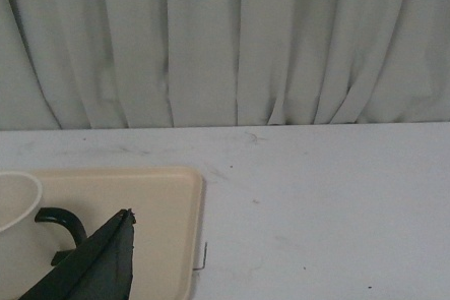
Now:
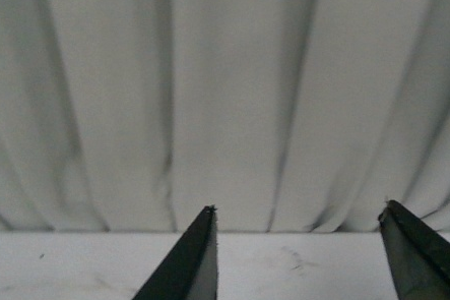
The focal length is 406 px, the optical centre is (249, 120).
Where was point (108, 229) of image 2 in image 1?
[126, 125]
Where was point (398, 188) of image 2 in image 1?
[315, 78]
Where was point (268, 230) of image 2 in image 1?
[236, 123]
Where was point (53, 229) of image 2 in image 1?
[90, 126]
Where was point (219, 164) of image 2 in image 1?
[197, 62]
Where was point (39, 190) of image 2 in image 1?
[85, 87]
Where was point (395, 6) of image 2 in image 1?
out of view
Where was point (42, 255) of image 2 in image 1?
[84, 140]
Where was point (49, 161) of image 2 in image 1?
[92, 64]
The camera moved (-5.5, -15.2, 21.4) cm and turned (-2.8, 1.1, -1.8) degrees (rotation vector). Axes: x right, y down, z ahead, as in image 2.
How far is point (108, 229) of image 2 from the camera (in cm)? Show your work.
Same point in image 1: (126, 125)
Lens distortion: small
With the camera's turn undone = (126, 125) rotated by (2.8, -1.1, 1.8) degrees = (118, 101)
Shift in y = 101 - 229 = -128 px
Pixels from centre = 101 - 120 = -19 px
Depth = (focal length × move down - pixels from centre × move ahead) / shift = (406 × (-15.2) - (-19) × 21.4) / (-128) = (-6171.2 - (-406.6)) / (-128) = -5764.6 / (-128) = 45.0 cm
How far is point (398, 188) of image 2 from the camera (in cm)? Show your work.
Same point in image 1: (315, 78)
Lens distortion: small
With the camera's turn undone = (315, 78) rotated by (2.8, -1.1, 1.8) degrees = (309, 60)
Shift in y = 60 - 188 = -128 px
Pixels from centre = 60 - 120 = -60 px
Depth = (focal length × move down - pixels from centre × move ahead) / shift = (406 × (-15.2) - (-60) × 21.4) / (-128) = (-6171.2 - (-1284)) / (-128) = -4887.2 / (-128) = 38.2 cm
